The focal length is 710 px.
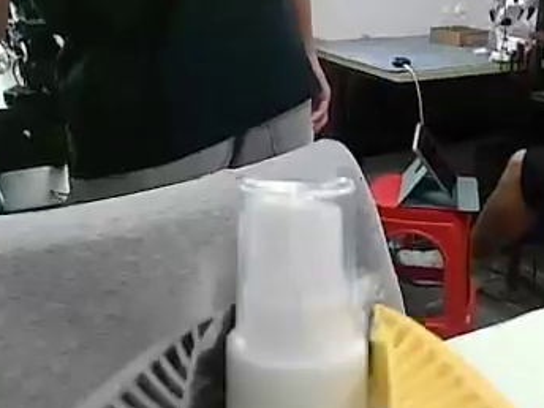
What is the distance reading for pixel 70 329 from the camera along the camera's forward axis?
480mm

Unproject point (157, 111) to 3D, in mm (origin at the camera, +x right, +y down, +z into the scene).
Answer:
(-128, -104, 804)

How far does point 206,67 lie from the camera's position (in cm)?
80.2

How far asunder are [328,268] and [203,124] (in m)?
0.718

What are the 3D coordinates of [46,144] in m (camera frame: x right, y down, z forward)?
(-0.348, -0.092, 1.127)

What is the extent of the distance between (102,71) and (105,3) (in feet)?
0.253

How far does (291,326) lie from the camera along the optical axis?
110mm

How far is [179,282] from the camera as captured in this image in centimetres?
49.7

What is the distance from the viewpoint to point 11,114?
1094 mm

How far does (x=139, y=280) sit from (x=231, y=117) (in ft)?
1.227

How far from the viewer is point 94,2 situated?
76.2 cm

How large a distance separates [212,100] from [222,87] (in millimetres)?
18

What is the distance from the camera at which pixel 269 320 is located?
11.1 centimetres

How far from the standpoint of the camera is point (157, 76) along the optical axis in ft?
2.603

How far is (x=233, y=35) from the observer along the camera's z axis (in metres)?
0.806

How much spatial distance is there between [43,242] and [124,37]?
1.261 feet

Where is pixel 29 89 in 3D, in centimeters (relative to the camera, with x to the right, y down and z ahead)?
(-36.3, -17.2, 109.1)
